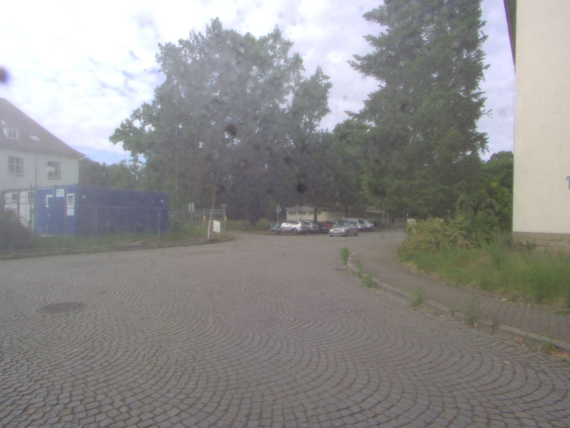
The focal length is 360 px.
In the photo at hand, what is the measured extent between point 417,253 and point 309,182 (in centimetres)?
4009

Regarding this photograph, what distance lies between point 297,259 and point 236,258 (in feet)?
7.95

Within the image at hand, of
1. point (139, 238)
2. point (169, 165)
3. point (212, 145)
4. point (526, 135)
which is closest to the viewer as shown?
point (526, 135)

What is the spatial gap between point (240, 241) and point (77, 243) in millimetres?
10125

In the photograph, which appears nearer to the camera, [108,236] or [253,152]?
[108,236]

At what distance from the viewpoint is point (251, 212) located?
46847 millimetres

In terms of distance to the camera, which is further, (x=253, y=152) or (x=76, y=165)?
(x=76, y=165)

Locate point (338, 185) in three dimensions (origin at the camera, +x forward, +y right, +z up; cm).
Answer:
(5993, 886, 446)

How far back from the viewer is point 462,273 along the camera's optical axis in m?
8.83

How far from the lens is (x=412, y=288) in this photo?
27.9 feet

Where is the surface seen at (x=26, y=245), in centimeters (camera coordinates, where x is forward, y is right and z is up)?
(1479, -1092, -126)

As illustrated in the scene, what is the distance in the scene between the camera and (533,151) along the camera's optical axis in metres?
14.1

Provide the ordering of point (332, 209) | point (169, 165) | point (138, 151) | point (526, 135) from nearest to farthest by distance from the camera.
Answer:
1. point (526, 135)
2. point (169, 165)
3. point (138, 151)
4. point (332, 209)

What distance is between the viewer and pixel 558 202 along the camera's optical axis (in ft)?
44.7

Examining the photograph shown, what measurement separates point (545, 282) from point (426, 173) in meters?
9.20

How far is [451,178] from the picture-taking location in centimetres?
1725

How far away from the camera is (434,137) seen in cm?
1491

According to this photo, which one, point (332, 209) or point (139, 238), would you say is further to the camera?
point (332, 209)

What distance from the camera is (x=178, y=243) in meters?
20.6

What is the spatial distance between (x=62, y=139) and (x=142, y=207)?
116 feet

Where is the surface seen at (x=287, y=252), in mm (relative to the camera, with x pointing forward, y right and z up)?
(17447, 97, -1794)

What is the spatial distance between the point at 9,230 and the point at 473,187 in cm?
1923

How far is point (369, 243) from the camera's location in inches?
983
